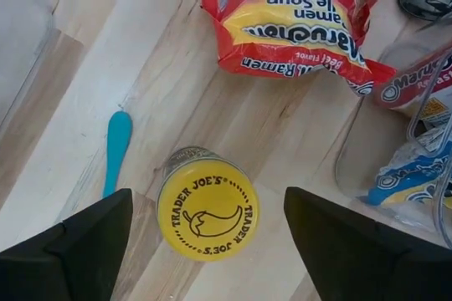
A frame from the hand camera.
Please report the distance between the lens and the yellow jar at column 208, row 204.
~12.3cm
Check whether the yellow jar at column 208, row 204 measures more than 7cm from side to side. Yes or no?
no
